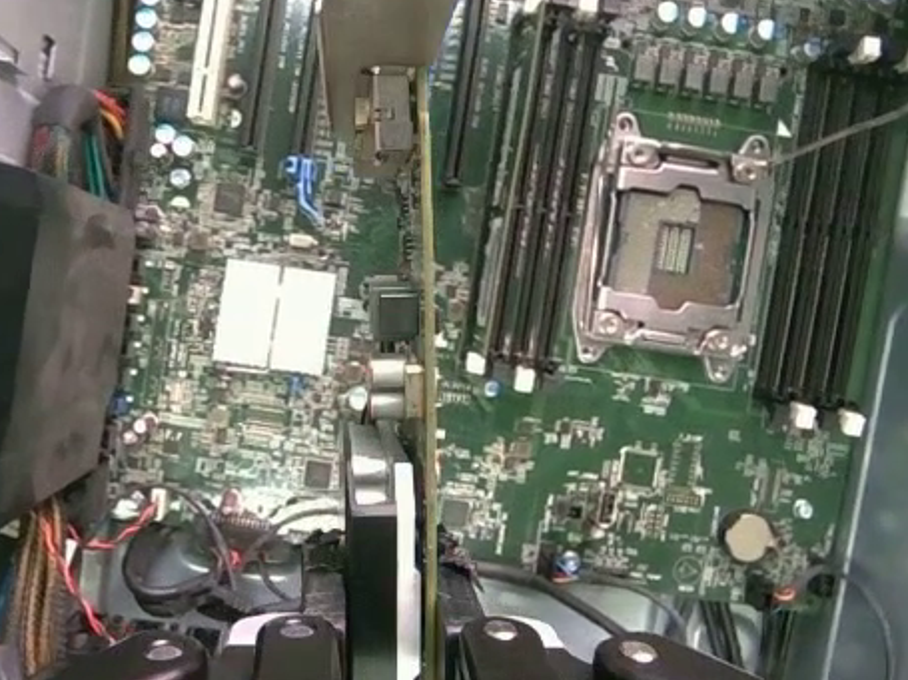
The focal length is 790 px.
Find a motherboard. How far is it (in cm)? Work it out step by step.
Pixel: (661, 236)
Edge pixels: (148, 139), (887, 247)
Size in pixels = √((887 − 148)² + (247 − 139)²) = 747 px
Actual size ≈ 30.7 cm
Depth = focal length × actual size / size in pixels = 790 × 30.7 / 747 = 32.5 cm
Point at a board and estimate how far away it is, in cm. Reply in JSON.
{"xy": [689, 449], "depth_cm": 32.8}
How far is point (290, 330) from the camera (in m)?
0.314
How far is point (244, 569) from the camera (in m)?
0.320
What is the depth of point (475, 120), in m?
0.318
